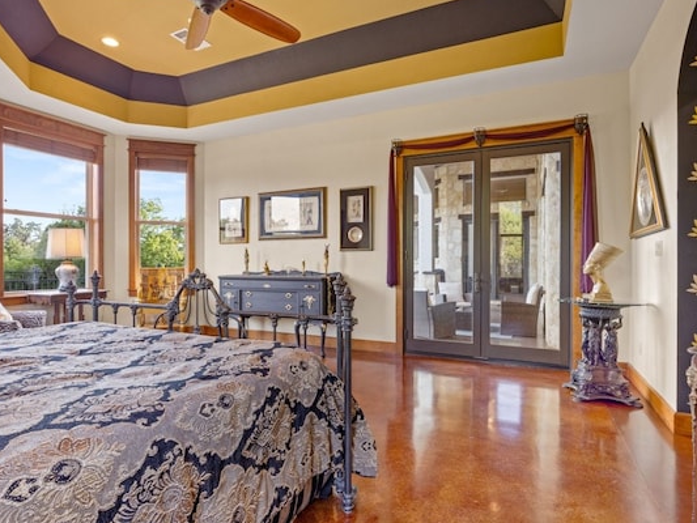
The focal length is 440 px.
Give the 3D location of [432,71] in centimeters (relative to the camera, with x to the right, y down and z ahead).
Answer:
(83, -191, 443)

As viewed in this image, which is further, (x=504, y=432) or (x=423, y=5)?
(x=423, y=5)

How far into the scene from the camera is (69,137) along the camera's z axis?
5321 mm

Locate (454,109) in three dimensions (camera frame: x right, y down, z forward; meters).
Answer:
(1.19, -1.72, 5.01)

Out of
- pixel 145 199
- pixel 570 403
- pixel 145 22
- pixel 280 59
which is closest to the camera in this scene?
pixel 570 403

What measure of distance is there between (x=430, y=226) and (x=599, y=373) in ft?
7.43

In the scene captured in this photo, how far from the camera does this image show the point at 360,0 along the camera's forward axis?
3.92 metres

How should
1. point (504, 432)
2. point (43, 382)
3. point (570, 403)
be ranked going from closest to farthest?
point (43, 382) < point (504, 432) < point (570, 403)

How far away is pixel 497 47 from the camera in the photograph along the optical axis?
13.7 feet

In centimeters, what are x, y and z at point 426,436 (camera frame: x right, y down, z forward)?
(50, 112, 282)

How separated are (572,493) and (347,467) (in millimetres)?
1116

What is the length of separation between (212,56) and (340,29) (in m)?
1.57

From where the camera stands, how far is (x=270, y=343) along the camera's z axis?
6.69 ft

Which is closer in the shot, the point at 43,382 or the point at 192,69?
the point at 43,382

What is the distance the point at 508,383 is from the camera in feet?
13.3

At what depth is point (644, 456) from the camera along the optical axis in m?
2.60

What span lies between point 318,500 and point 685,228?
2799mm

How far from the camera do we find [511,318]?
484cm

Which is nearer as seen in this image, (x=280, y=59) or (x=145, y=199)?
(x=280, y=59)

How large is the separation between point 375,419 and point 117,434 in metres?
2.33

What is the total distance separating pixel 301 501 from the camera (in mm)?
1814

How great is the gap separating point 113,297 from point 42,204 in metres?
1.45

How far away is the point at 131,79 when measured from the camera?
5345 mm
